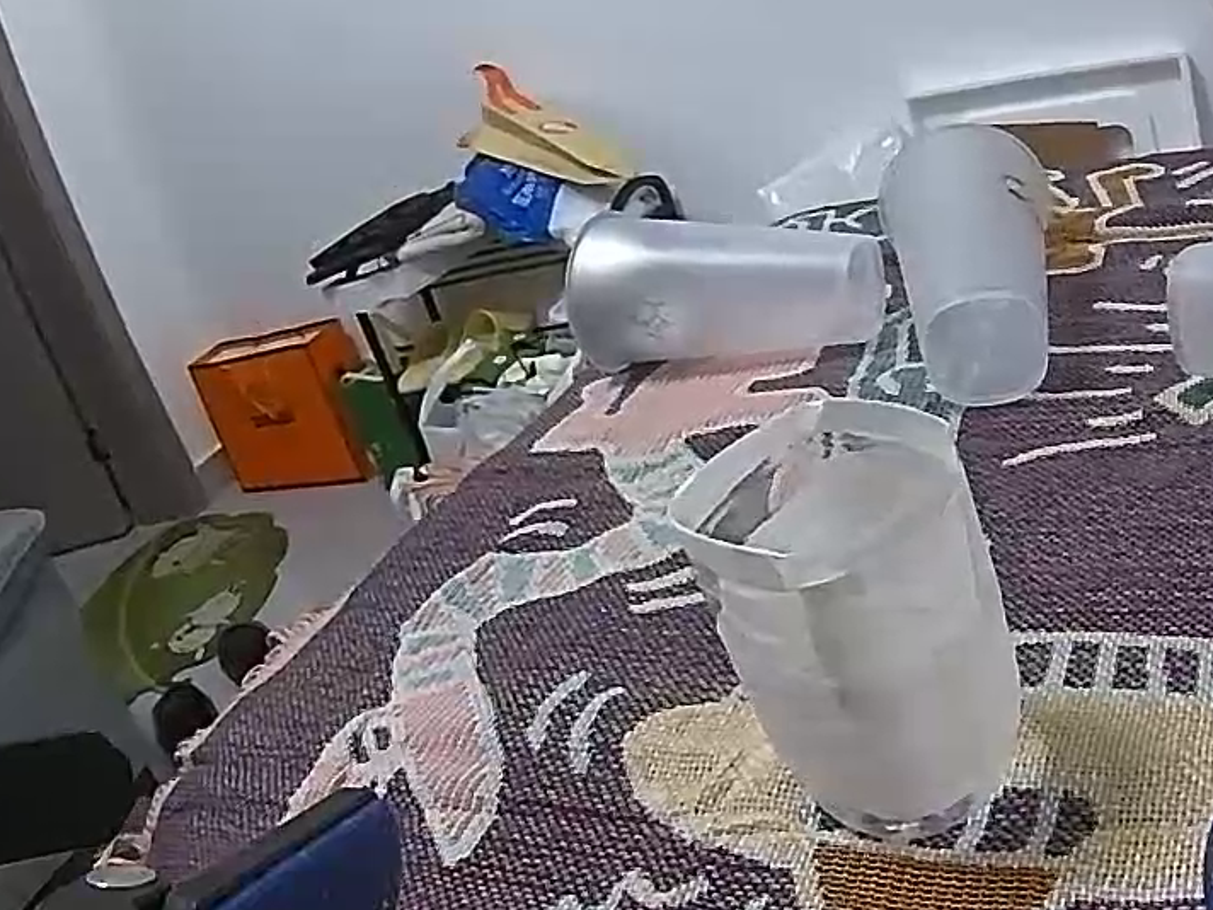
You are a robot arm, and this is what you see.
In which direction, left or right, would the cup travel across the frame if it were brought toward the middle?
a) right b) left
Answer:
b)
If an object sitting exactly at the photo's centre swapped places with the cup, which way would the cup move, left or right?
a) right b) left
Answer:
b)
